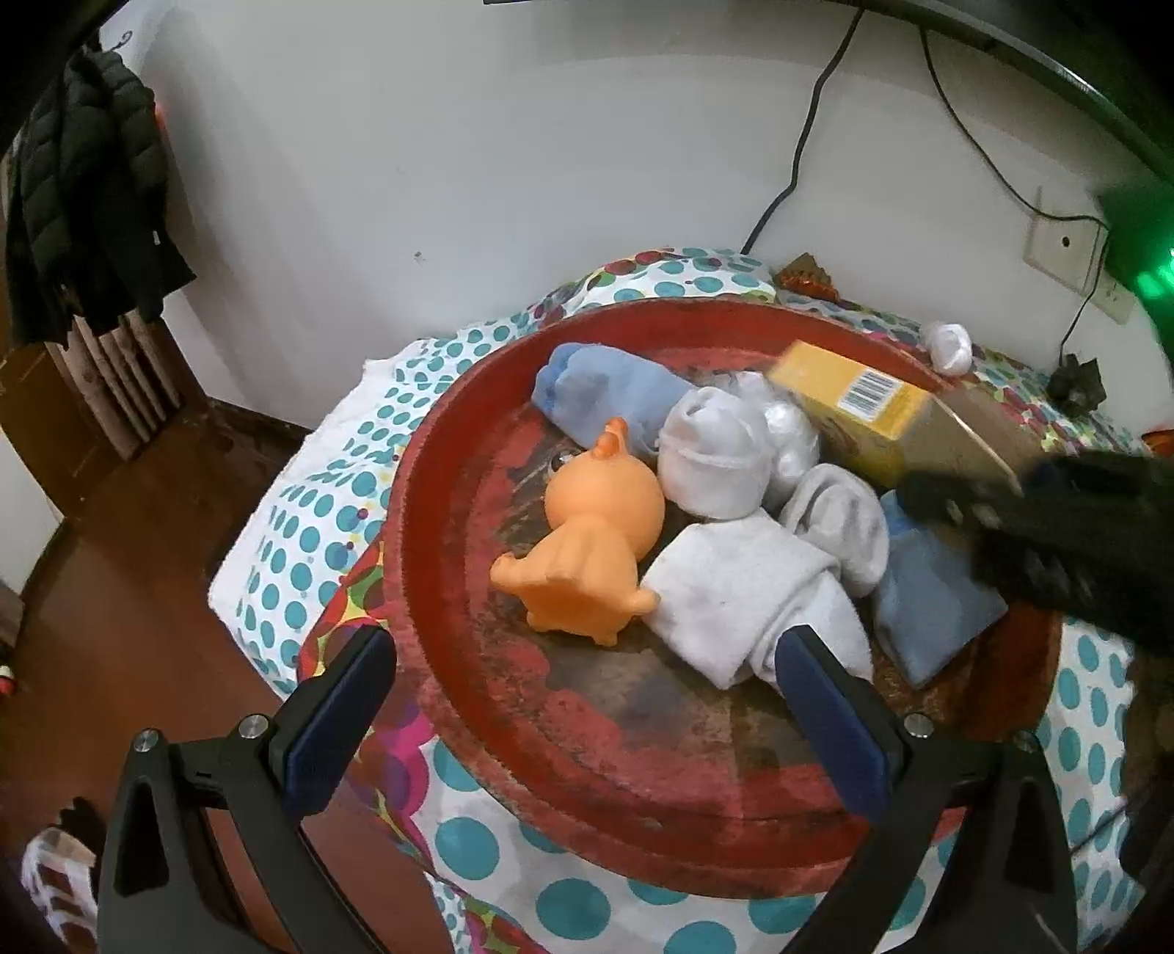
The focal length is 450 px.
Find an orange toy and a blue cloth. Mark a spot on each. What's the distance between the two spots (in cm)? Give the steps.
Orange toy: pixel (577, 581), depth: about 13.7 cm
Blue cloth: pixel (588, 385), depth: about 21.6 cm
Difference across the image: about 8.0 cm
Depth difference = 21.6 - 13.7 = 7.9 cm
Total distance = sqrt(difference across the image^2 + depth difference^2) = sqrt(8.0^2 + 7.9^2) = 11.2 cm
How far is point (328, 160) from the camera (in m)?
0.46
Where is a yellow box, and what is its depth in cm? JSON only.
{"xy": [878, 422], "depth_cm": 15.4}
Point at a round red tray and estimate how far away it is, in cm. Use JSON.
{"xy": [679, 783], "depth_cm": 13.1}
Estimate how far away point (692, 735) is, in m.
0.14
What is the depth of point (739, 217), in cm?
36.4
